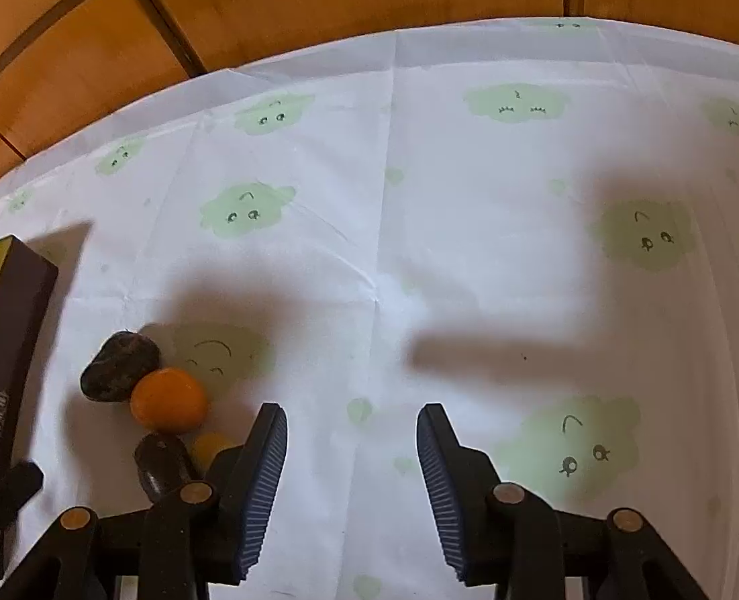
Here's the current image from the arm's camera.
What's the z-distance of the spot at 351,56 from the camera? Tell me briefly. Approximately 11.9 in.
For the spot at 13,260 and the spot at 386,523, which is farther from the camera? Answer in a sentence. The spot at 13,260 is farther.
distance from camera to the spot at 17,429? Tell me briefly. Roughly 8.5 in from the viewpoint.
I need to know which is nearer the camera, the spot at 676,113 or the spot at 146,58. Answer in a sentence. The spot at 676,113 is closer.
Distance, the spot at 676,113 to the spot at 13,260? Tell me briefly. 19.9 in
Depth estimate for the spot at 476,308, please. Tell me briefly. Depth: 7.4 in.
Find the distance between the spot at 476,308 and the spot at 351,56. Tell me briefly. Around 9.7 in, point to point.
